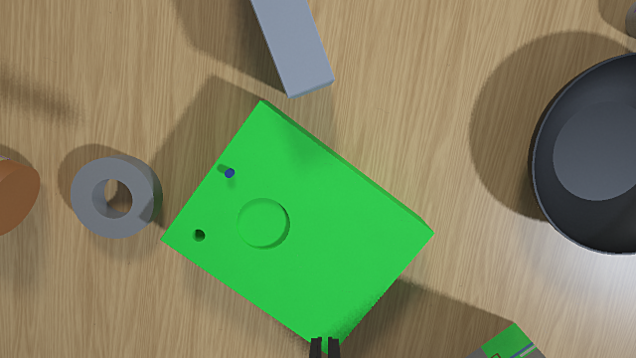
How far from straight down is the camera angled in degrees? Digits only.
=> 11
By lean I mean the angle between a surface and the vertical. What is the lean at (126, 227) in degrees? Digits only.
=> 90
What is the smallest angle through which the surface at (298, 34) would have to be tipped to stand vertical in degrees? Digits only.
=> 90
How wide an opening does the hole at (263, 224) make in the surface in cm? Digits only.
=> 4.0
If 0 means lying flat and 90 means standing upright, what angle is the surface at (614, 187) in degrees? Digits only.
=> 0
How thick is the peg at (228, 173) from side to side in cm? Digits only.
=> 0.6
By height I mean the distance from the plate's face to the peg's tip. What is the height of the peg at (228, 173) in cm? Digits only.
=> 0.6
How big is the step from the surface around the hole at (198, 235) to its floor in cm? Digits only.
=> 1.4
